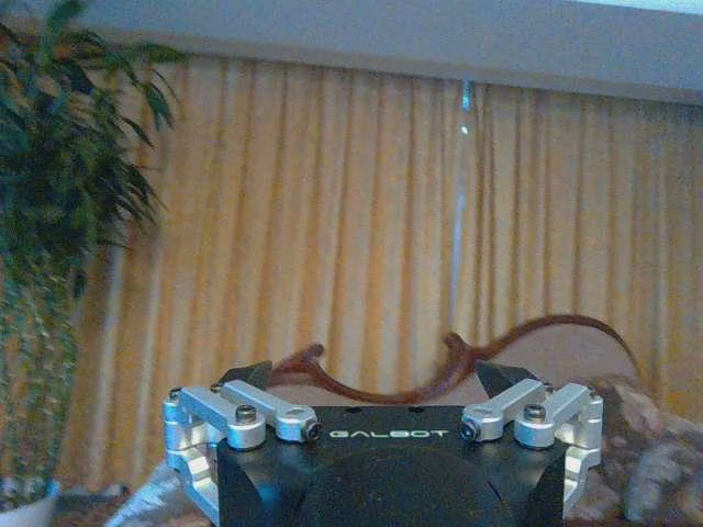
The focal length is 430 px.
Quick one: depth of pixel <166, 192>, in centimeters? 222.7cm
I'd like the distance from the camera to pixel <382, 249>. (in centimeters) 229.2cm
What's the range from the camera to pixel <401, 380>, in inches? 88.8in
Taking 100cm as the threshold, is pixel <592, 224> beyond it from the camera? Yes
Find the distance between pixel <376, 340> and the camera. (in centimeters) 226.2cm
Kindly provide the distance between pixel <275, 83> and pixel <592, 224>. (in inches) 75.7in
